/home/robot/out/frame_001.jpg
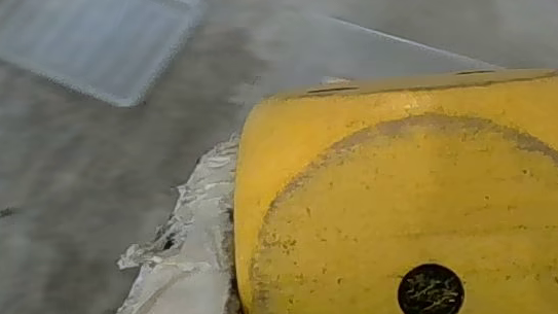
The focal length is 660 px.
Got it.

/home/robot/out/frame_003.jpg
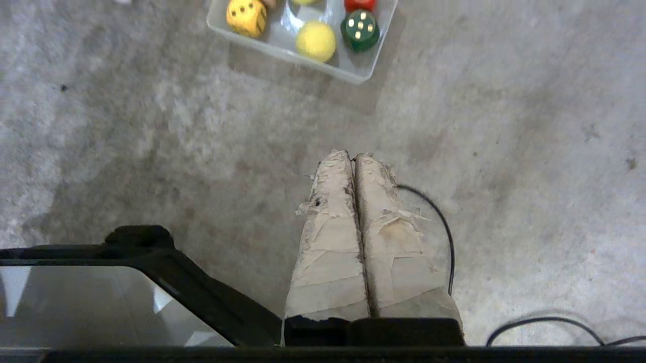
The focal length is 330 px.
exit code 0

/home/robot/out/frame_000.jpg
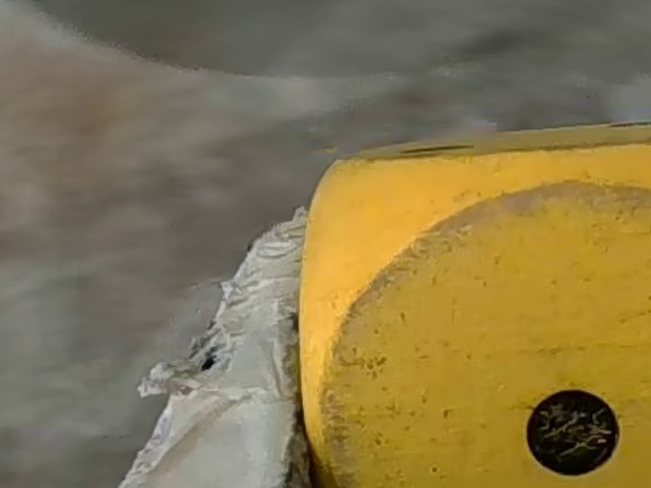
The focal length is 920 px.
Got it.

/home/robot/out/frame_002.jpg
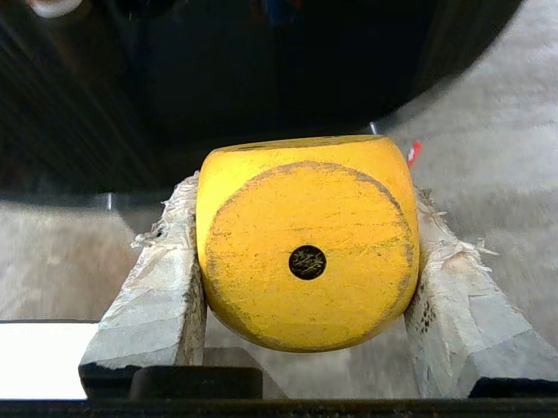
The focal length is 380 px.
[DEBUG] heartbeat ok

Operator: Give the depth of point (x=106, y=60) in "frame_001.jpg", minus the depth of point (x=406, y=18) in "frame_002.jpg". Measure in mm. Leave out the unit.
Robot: 542
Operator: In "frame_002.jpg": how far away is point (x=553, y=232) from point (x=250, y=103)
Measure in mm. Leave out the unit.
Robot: 649
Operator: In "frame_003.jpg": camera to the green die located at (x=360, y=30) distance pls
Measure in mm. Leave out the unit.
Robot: 495
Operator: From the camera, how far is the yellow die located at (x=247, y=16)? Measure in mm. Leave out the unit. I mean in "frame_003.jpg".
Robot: 503
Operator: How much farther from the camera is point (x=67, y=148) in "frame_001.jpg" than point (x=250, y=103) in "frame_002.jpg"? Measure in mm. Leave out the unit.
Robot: 521
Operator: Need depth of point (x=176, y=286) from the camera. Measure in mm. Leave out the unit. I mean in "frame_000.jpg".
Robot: 806
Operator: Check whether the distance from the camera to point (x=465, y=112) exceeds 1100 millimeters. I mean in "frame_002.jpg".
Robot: No.
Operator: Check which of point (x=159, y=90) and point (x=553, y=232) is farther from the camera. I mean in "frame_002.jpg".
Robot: point (x=553, y=232)
